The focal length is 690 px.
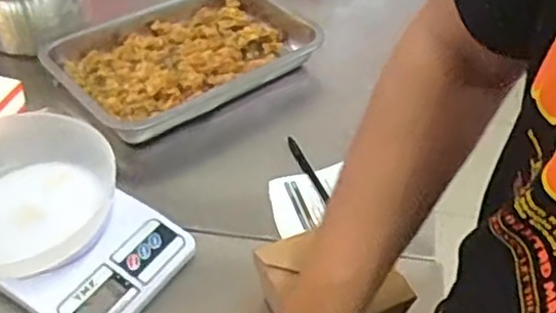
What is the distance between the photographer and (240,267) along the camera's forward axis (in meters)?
0.664

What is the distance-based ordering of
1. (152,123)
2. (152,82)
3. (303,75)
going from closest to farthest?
(152,123), (152,82), (303,75)

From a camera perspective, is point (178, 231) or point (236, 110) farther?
point (236, 110)

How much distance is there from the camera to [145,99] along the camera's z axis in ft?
2.605

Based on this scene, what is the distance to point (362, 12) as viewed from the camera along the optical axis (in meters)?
1.034

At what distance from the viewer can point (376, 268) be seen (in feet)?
1.516

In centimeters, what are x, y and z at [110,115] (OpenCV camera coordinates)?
(-18.0, -4.5, 75.4)

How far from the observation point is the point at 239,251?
26.64 inches

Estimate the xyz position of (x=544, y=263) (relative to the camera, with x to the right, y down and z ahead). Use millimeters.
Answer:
(112, 45, 285)

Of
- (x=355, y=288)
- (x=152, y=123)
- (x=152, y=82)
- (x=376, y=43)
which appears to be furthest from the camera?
(x=376, y=43)

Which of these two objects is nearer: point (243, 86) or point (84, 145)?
point (84, 145)

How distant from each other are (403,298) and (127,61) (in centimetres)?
46.3

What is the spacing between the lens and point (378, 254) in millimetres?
463

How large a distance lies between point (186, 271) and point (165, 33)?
1.192 feet

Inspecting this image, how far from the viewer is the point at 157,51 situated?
0.871 metres

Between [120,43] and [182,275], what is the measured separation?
34.5 centimetres

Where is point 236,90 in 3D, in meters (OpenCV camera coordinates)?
(-0.048, -0.077, 0.803)

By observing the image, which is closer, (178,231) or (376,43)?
(178,231)

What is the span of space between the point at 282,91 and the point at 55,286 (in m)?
0.386

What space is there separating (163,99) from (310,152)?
0.679 ft

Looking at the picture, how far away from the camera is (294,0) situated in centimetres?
99.0

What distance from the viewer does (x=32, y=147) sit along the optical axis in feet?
2.188

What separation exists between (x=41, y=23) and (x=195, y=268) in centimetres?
40.3
